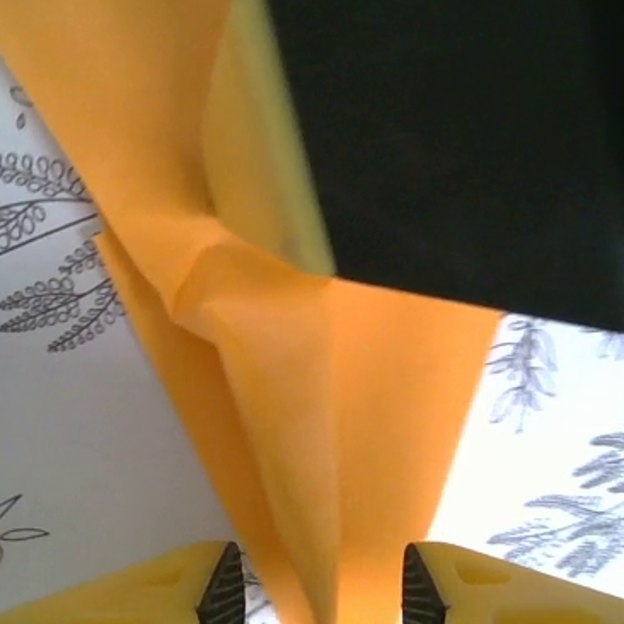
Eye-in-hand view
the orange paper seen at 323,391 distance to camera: 0.114 m
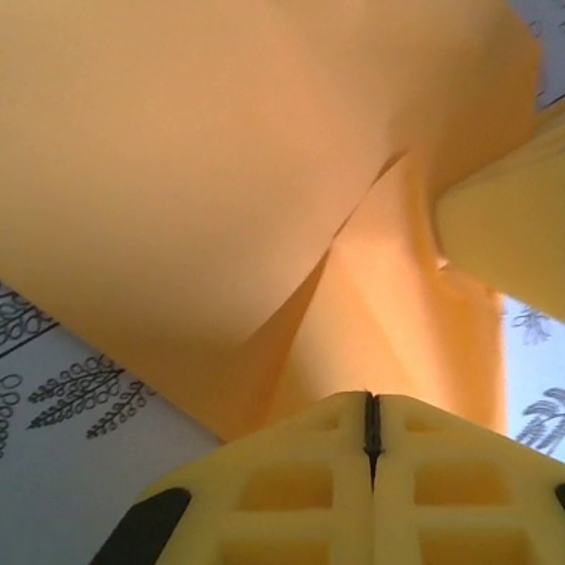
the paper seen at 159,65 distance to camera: 0.094 m
